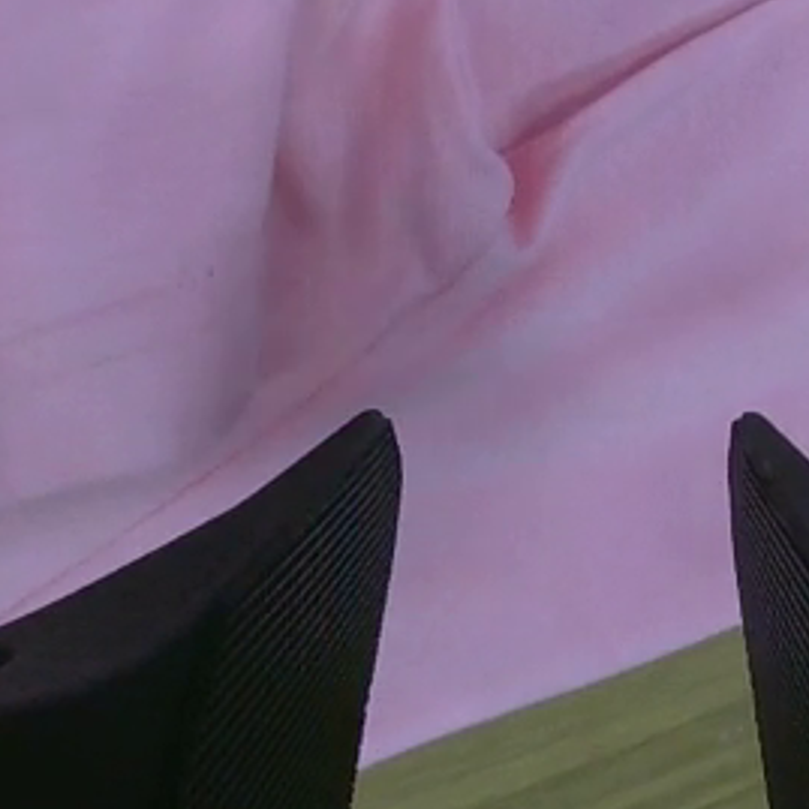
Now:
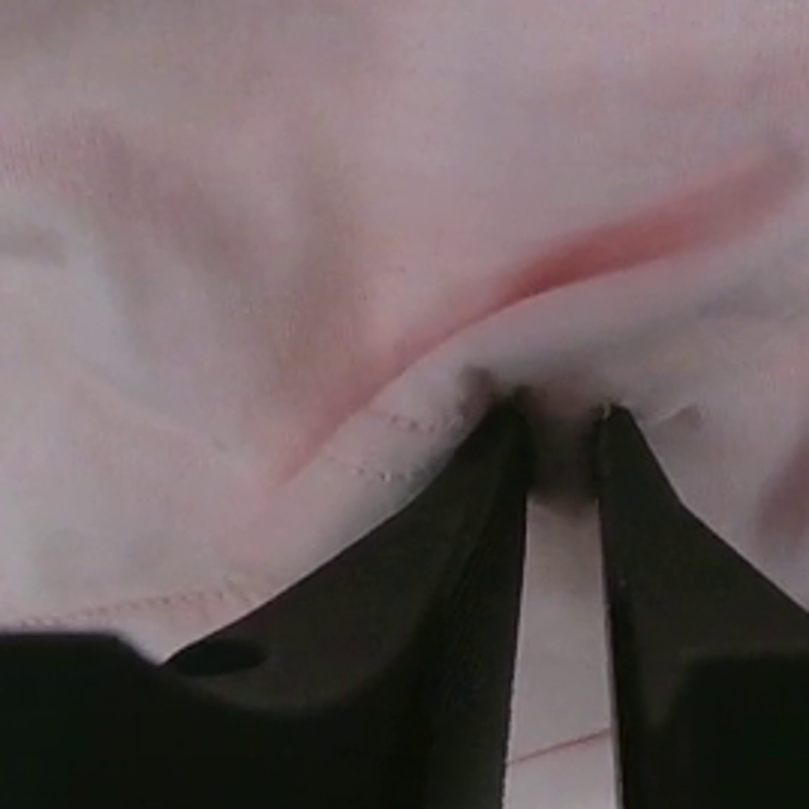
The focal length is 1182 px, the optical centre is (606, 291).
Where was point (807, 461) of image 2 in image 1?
[363, 162]
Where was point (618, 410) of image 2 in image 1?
moved
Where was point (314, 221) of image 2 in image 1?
out of view
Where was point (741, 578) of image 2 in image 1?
on the gripper
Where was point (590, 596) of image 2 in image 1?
[204, 326]
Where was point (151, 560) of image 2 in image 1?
out of view
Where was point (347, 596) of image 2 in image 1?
on the gripper
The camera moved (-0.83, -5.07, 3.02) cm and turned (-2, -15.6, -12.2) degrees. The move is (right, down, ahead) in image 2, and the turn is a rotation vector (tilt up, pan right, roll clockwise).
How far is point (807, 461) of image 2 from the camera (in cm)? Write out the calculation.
In image 1: (363, 162)
Lens distortion: small
With the camera's turn undone = (363, 162) rotated by (2, 15.6, 12.2) degrees = (722, 108)
Shift in y = 108 − 461 = -353 px
Pixels from centre = 108 − 291 = -183 px
Depth = (focal length × move down − pixels from centre × move ahead) / shift = (1182 × (-5.07) − (-183) × 3.02) / (-353) = (-5992.74 − (-552.66)) / (-353) = -5440.08 / (-353) = 15.4 cm
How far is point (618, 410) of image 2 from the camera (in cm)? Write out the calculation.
In image 1: it moved, so can't triangulate
Estimated depth ≈ 14.4 cm
